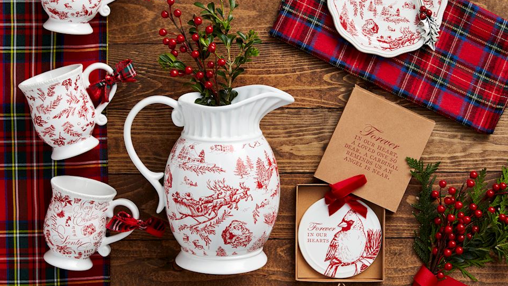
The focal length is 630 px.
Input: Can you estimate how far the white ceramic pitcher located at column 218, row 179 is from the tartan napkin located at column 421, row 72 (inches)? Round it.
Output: Around 13 in.
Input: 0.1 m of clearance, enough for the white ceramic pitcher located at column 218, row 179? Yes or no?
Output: no
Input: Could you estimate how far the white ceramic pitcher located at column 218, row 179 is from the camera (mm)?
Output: 742 mm, roughly.
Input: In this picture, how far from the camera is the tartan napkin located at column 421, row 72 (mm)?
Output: I'd say 861 mm.
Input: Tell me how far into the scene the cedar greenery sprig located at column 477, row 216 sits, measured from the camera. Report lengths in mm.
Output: 850 mm.
